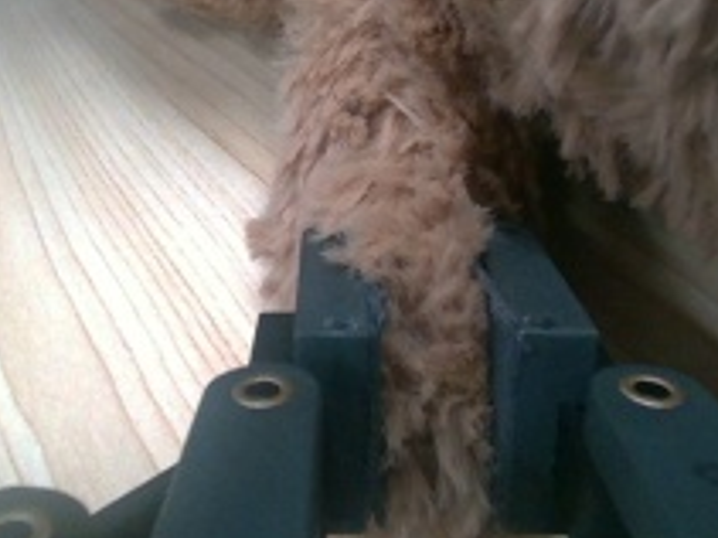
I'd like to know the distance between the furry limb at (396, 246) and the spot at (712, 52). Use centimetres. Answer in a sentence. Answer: In the real scene, the furry limb at (396, 246) and the spot at (712, 52) are separated by 4.4 cm, point to point.
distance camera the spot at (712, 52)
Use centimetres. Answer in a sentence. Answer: From where the picture was taken, the spot at (712, 52) is about 8.6 cm away.
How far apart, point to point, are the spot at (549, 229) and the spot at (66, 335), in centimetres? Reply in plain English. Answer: Straight-line distance, the spot at (549, 229) to the spot at (66, 335): 10.0 cm.
